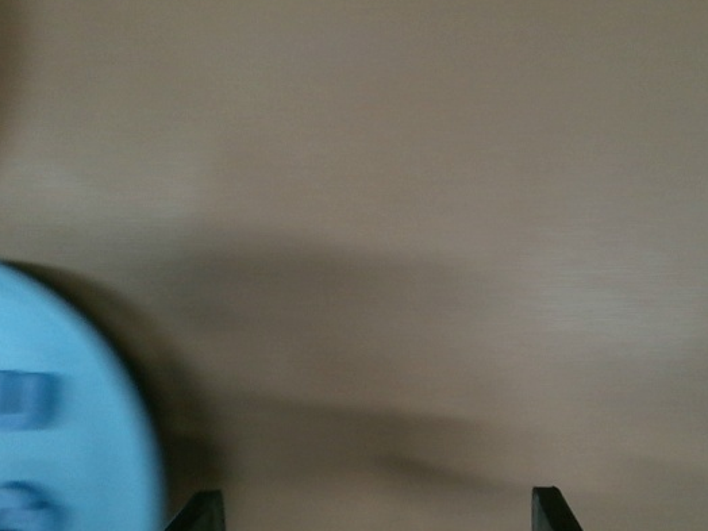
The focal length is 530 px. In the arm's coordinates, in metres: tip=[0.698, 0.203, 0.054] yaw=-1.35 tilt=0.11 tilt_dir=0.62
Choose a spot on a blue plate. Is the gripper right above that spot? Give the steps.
Blue plate: at (73, 372)
Where the gripper would land: (392, 446)
Error right in the image ≈ -0.130 m
Error up in the image ≈ 0.033 m
Image right, in the arm's axes = (cos(yaw), sin(yaw)) = (cos(-1.35), sin(-1.35)) = (0.219, -0.976)
Image up, in the arm's axes = (-sin(yaw), cos(yaw)) = (0.976, 0.219)
Move = error right * image right + error up * image up = -0.130 * (0.219, -0.976) + 0.033 * (0.976, 0.219) = (0.004, 0.134) m
New position = tip + move = (0.698, 0.203) + (0.004, 0.134) = (0.702, 0.337) m
Length of the move = sqrt(0.004^2 + 0.134^2) = 0.134 m
Lined up (within 0.02 m)? 0.134 >= 0.02, so no
